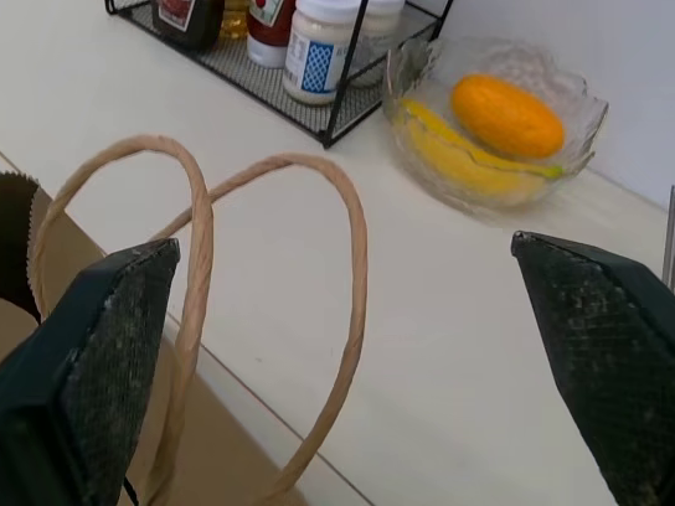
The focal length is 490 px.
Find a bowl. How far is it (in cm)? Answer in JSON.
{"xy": [459, 170], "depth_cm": 40.0}
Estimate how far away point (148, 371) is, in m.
0.085
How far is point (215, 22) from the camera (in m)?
0.490
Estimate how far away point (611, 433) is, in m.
0.071
